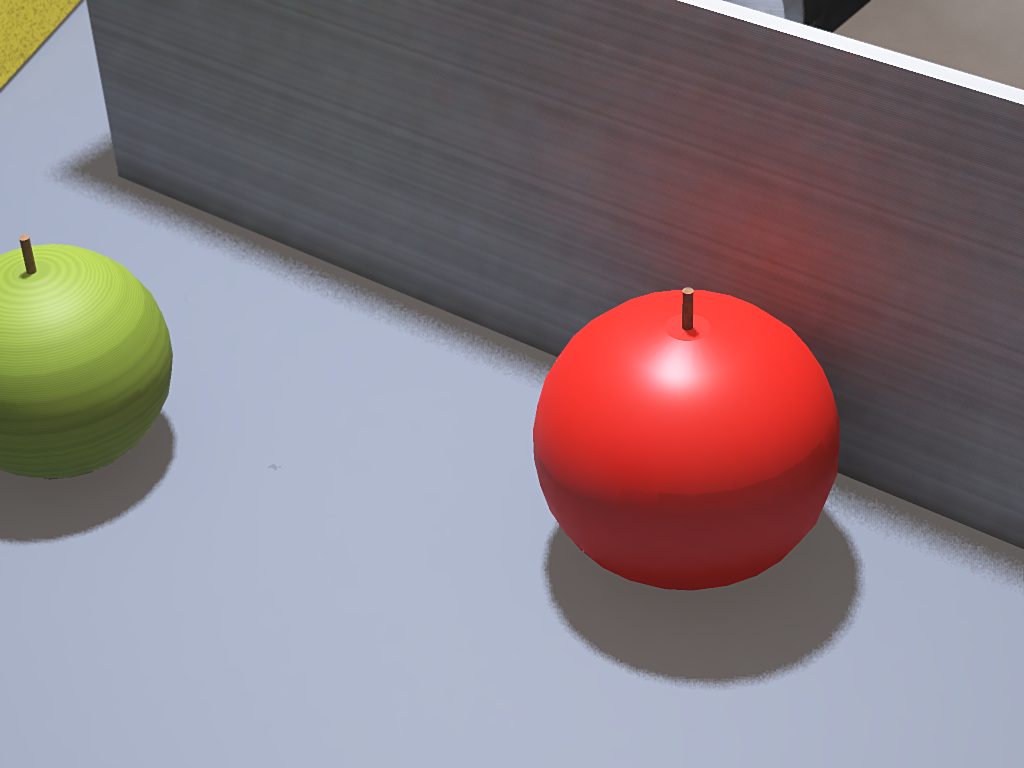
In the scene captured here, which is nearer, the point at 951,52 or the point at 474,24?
the point at 474,24

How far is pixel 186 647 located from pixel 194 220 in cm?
18.2

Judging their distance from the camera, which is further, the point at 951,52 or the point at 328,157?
the point at 951,52

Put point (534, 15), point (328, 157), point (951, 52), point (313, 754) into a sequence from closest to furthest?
point (313, 754)
point (534, 15)
point (328, 157)
point (951, 52)

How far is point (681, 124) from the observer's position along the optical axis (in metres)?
0.505

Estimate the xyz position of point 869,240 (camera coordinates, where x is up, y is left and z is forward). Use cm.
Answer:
(3.3, -8.3, 48.9)

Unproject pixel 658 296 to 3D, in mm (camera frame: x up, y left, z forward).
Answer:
(20, -34, 492)

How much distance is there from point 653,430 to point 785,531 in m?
0.040

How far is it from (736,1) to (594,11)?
15.9 centimetres

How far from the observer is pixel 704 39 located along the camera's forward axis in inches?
19.17

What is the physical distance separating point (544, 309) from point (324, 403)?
0.065 metres

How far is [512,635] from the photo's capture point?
1.624 feet

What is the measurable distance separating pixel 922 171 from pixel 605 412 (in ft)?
0.291

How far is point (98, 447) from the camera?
524 mm

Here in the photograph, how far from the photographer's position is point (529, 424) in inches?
21.88

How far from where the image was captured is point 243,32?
1.922 ft

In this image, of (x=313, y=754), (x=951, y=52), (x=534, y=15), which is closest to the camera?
(x=313, y=754)

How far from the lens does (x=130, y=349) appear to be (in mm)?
520

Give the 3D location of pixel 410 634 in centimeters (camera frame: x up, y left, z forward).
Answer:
(-5.9, 2.4, 49.6)

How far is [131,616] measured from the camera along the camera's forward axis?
1.657 ft

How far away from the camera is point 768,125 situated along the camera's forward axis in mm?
489

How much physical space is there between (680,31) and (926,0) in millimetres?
259

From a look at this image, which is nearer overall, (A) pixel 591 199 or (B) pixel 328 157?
(A) pixel 591 199
